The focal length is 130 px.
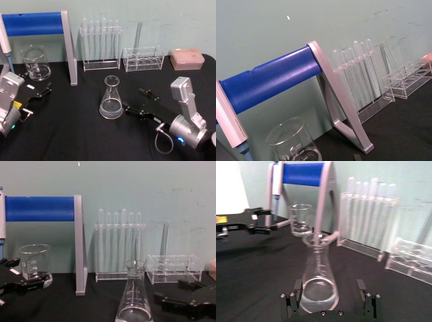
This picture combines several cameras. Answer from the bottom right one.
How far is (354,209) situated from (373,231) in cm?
10.0

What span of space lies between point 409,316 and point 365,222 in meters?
0.300

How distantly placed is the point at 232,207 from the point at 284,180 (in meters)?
0.667

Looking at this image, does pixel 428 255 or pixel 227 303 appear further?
pixel 428 255

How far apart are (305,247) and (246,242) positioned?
233mm

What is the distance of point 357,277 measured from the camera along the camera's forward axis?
0.349 metres

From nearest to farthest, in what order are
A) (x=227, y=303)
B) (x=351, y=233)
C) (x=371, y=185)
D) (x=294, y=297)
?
(x=294, y=297), (x=227, y=303), (x=371, y=185), (x=351, y=233)

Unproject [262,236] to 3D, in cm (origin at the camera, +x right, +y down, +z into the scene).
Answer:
(-25.3, -2.1, 54.9)

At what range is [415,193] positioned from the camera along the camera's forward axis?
347 mm

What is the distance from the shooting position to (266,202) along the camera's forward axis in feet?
2.747

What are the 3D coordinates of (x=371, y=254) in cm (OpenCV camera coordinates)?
(15.8, 4.1, 43.7)

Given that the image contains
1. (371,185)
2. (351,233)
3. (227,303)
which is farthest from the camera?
(351,233)

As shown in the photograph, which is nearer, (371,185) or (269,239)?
(371,185)

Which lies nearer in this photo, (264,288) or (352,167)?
(264,288)

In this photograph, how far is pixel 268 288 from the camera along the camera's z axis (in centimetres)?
31.5

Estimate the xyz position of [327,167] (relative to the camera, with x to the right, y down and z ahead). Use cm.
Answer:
(1.3, -21.2, 37.4)

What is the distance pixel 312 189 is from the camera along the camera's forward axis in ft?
1.862

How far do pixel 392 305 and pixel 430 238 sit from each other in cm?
22.7

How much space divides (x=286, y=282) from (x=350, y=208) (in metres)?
0.321

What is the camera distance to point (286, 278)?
0.343m

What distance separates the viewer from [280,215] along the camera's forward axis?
0.786 metres

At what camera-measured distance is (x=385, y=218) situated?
42.2 cm

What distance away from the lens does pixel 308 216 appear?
1.760ft
